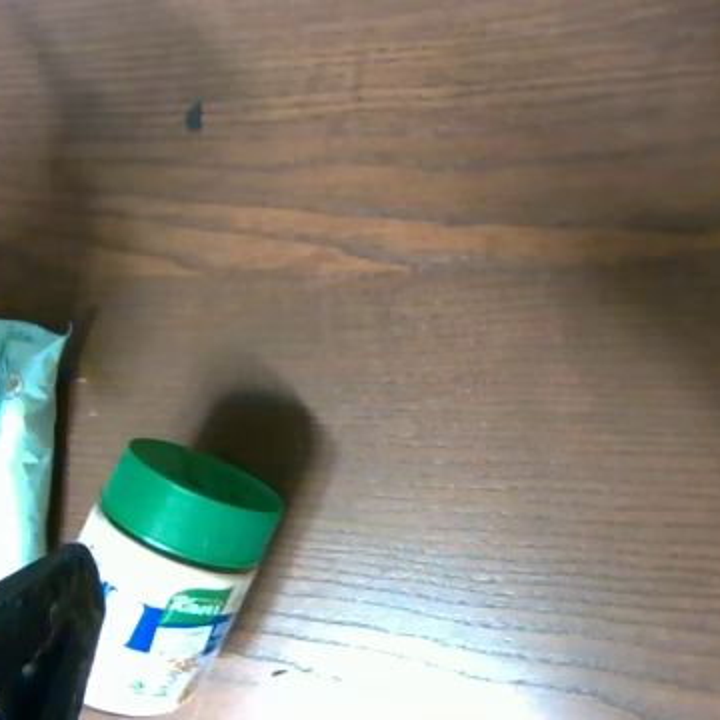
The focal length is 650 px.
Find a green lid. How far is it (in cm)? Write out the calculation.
Position in the image: (197, 509)
Opposite edges: (117, 468), (267, 543)
Span in pixels = sqrt((267 - 117)^2 + (543 - 468)^2) = 168 px
Real span: about 6.2 cm
Depth = focal length * real span / span in pixels = 650 * 6.2 / 168 = 24.0 cm
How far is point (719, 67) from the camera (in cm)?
27.4
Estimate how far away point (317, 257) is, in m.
0.30
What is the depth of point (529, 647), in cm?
25.4
